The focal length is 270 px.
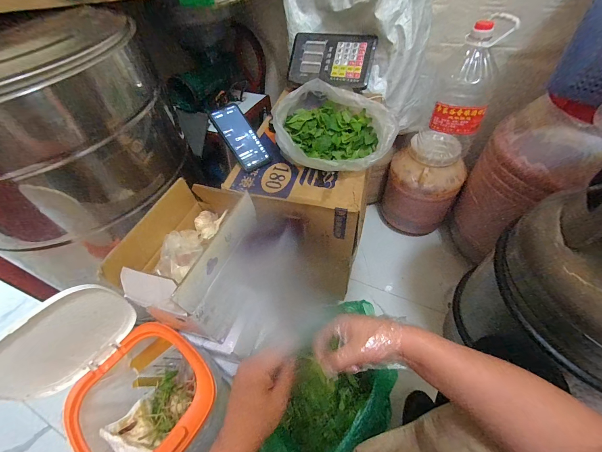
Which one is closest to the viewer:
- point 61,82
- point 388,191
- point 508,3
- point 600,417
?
point 600,417

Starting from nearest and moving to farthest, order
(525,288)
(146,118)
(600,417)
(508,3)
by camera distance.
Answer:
1. (600,417)
2. (525,288)
3. (146,118)
4. (508,3)

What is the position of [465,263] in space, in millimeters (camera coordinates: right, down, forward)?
(619, 142, 1031)

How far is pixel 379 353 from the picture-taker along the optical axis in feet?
1.211

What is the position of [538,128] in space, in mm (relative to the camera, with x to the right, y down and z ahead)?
(575, -236, 661)

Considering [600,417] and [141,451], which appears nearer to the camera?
[600,417]

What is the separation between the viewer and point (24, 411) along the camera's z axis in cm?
85.5

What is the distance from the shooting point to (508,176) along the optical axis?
0.729m

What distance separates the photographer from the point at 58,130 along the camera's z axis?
0.476 m

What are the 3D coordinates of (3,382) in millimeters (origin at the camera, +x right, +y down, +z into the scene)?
(-451, 237, 414)

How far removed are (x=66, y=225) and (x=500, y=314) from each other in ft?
2.950

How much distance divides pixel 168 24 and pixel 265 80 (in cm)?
38.5

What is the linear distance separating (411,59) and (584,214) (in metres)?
0.574

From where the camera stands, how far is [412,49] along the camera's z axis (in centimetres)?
74.1

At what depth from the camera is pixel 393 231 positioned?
1166 mm

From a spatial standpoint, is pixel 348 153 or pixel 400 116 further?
pixel 400 116

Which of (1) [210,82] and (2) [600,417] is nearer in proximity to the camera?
(2) [600,417]

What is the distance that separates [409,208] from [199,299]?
0.798 m

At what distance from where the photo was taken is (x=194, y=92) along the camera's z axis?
850mm

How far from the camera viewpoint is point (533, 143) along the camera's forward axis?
2.217 feet

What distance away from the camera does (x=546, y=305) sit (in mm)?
471

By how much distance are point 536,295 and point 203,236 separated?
0.654 m

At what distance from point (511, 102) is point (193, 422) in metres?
1.159
